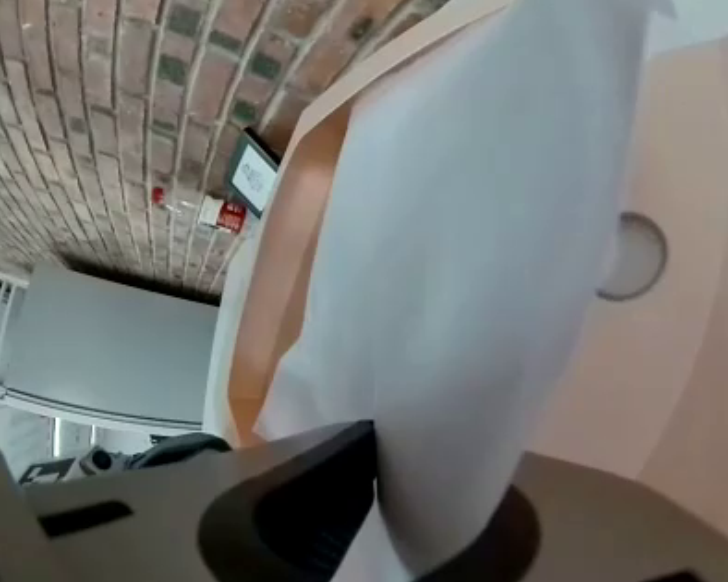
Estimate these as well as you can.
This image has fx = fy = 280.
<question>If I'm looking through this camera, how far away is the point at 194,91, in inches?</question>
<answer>The distance between the lens and the point at 194,91 is 12.2 in.</answer>
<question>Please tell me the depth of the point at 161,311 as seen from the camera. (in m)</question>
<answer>The depth of the point at 161,311 is 0.969 m.</answer>
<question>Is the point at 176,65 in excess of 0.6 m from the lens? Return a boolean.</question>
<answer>False</answer>
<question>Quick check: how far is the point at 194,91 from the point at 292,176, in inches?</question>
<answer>In the real scene, the point at 194,91 and the point at 292,176 are separated by 11.1 in, point to point.</answer>
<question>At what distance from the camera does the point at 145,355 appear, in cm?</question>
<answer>From where the picture was taken, the point at 145,355 is about 91.4 cm away.</answer>
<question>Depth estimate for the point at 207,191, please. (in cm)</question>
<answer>The depth of the point at 207,191 is 52.9 cm.</answer>
